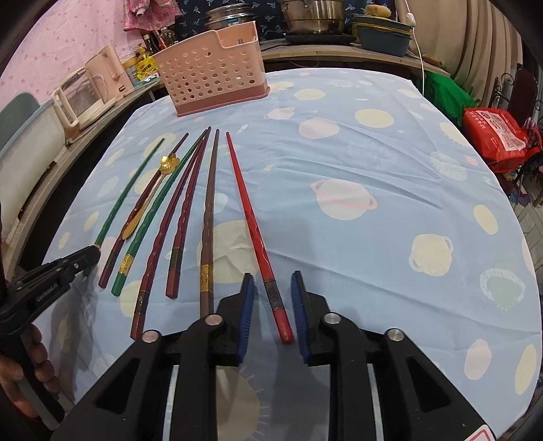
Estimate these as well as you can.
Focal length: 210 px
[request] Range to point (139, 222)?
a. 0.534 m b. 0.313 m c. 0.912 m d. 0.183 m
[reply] d
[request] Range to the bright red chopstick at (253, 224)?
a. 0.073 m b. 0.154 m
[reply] b
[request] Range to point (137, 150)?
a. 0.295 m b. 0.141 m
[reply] a
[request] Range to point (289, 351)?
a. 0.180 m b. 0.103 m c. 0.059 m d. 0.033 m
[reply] b
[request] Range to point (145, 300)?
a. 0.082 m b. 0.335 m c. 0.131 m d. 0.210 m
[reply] c
